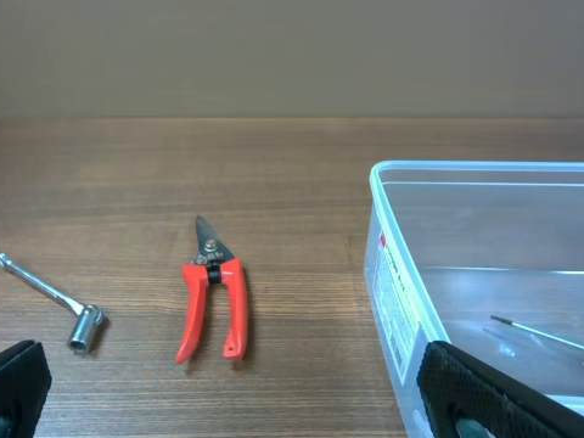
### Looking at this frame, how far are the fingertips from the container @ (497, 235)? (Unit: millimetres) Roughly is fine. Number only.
300

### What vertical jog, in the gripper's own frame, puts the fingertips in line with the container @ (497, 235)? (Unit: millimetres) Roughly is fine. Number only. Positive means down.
76

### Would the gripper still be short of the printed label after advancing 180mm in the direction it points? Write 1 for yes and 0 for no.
0

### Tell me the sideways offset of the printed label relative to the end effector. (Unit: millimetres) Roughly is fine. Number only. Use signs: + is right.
88

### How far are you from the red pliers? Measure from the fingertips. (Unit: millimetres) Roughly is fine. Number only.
245

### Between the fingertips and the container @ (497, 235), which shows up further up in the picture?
the container @ (497, 235)

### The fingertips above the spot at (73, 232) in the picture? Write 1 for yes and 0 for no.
0

